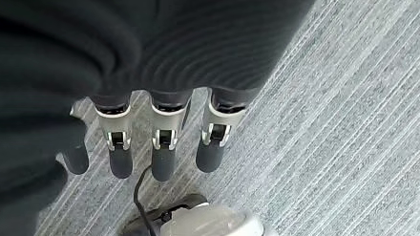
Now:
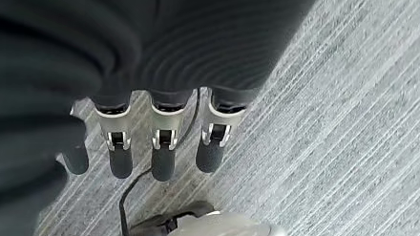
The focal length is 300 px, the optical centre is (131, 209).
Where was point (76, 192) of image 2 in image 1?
[75, 191]
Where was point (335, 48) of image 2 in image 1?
[314, 41]
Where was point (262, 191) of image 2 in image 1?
[251, 181]
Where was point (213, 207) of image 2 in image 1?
[206, 199]
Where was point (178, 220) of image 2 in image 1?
[173, 213]
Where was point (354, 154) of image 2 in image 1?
[337, 141]
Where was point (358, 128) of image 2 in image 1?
[339, 116]
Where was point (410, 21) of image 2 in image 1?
[384, 11]
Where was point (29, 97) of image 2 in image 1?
on the gripper
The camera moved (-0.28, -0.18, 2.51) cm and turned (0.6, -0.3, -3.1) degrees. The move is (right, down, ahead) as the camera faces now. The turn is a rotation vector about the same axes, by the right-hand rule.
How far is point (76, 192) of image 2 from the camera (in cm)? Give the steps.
Match in image 1: (75, 191)
Lens distortion: small
With the camera's turn undone = (75, 191) rotated by (-0.6, 0.3, 3.1) degrees = (78, 191)
Disparity in x = 78 − 76 = 2 px, too small to triangulate
Estimated depth ≈ 57.6 cm
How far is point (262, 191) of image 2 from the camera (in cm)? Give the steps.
Match in image 1: (251, 181)
Lens distortion: small
With the camera's turn undone = (251, 181) rotated by (-0.6, 0.3, 3.1) degrees = (254, 191)
Disparity in x = 254 − 262 = -8 px, too small to triangulate
Estimated depth ≈ 54.4 cm
